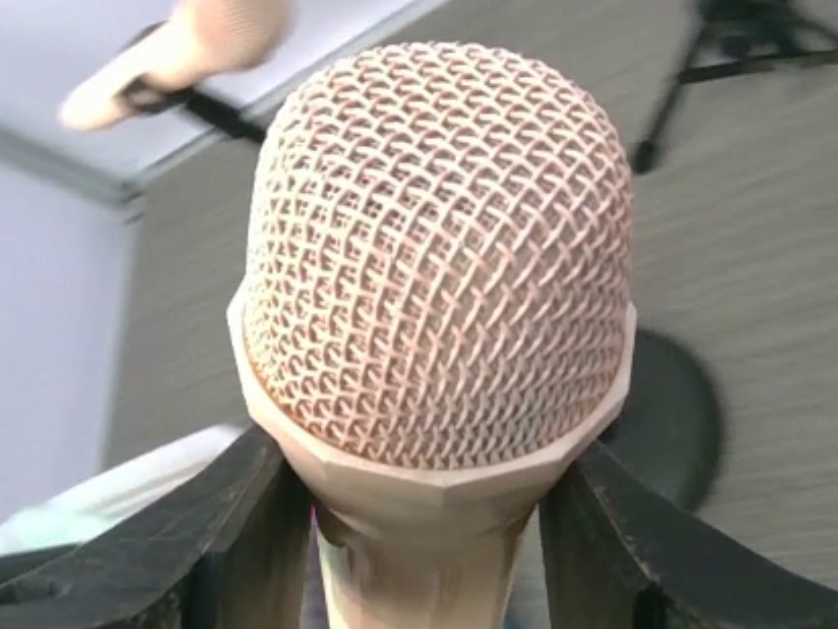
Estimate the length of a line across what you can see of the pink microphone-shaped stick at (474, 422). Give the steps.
Actual span ~ 4.4 cm
Endpoints: (259, 422), (609, 422)
Span in pixels = 609 - 259 = 350 px
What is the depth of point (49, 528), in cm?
63.2
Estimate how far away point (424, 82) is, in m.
0.100
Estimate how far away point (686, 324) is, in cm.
45.0
